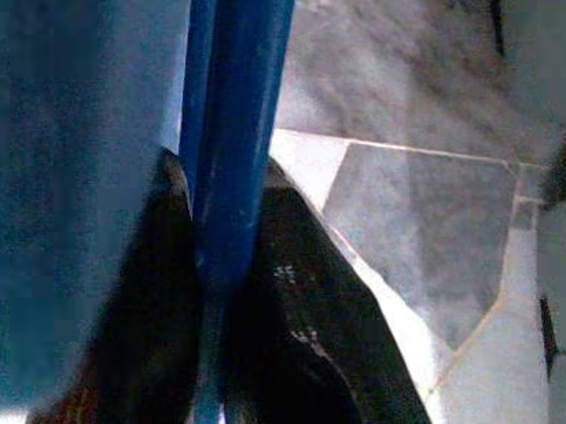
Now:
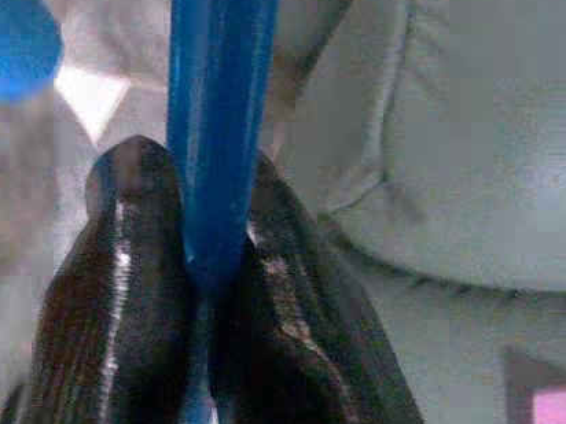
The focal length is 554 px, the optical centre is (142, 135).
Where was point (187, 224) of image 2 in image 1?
on the gripper
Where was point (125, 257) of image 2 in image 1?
moved
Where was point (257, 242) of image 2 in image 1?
on the gripper
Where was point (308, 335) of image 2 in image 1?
on the gripper
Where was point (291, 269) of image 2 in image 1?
on the gripper
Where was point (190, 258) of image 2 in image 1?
on the gripper
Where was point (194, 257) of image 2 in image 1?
on the gripper
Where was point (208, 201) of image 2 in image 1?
on the gripper
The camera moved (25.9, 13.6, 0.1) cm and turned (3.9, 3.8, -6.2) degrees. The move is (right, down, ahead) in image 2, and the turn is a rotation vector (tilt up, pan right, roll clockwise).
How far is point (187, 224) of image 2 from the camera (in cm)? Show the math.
Same point in image 1: it moves with the camera, so can't triangulate
Estimated depth: about 6.7 cm
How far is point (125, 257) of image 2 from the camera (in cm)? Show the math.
Same point in image 1: it moved, so can't triangulate
Estimated depth: about 6.3 cm
